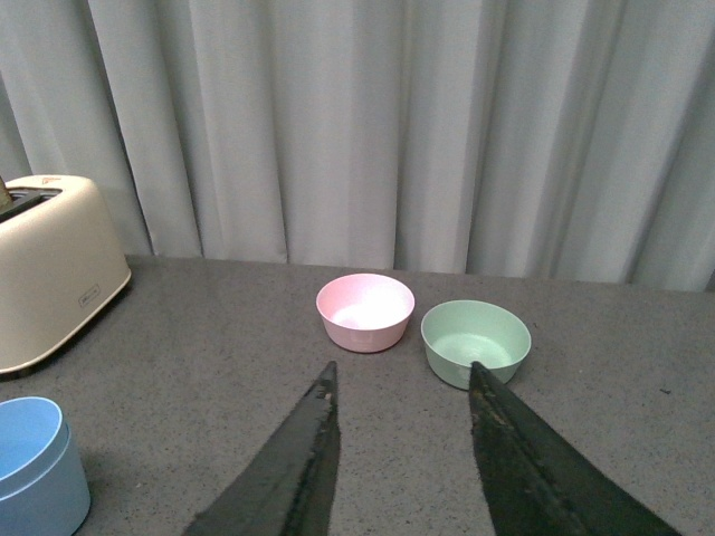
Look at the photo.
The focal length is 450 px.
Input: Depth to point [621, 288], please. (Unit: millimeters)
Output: I'd estimate 652 mm.
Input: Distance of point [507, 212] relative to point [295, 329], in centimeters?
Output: About 35.9 cm apart.
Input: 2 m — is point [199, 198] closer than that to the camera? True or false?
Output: true
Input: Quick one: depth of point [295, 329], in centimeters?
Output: I'd estimate 56.7 cm.
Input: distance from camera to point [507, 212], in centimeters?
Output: It's roughly 66.6 cm from the lens.
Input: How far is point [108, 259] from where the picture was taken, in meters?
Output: About 0.598 m from the camera.
